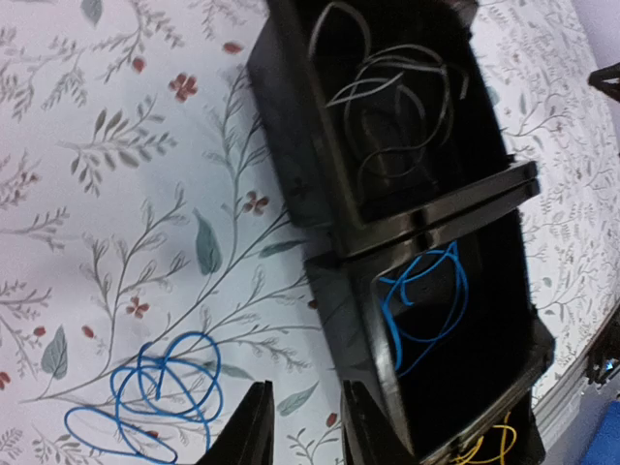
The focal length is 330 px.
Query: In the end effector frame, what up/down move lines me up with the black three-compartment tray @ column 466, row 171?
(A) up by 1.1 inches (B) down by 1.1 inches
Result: (A) up by 1.1 inches
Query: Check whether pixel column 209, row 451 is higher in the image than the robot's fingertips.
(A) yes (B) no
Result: (B) no
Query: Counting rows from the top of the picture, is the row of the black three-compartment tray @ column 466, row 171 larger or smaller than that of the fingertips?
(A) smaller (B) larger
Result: (A) smaller
